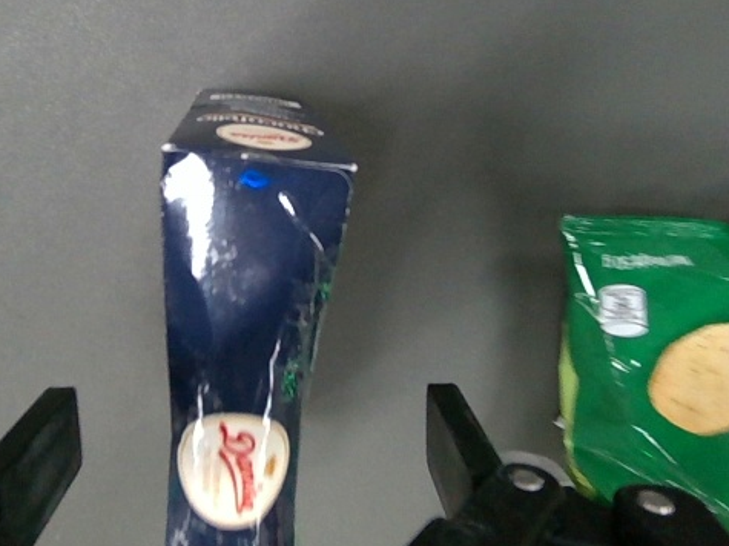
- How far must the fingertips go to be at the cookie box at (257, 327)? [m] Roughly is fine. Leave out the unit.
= 0.05
